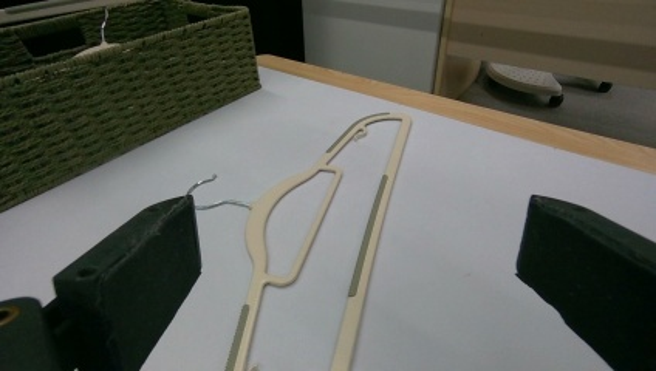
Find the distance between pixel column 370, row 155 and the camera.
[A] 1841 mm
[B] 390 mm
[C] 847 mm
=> B
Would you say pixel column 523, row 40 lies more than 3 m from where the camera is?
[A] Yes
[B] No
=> B
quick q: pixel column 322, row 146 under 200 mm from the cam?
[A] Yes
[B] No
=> B
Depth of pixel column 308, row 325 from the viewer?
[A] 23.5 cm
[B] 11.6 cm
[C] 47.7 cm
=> A
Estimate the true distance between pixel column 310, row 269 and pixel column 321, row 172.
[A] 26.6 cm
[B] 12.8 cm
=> B
